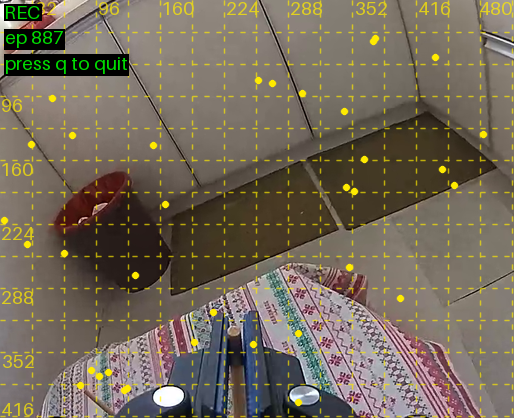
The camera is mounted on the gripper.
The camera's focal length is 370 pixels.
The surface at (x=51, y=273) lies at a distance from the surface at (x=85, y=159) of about 38.4 centimetres.
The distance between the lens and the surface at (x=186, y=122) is 106.1 centimetres.
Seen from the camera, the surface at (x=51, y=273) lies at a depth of 86.7 centimetres.
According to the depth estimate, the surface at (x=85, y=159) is 106.6 centimetres from the camera.
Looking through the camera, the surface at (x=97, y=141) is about 103.9 centimetres away.
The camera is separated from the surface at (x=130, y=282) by 102.9 centimetres.
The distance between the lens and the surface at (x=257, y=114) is 108.6 centimetres.
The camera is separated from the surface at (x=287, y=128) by 112.9 centimetres.
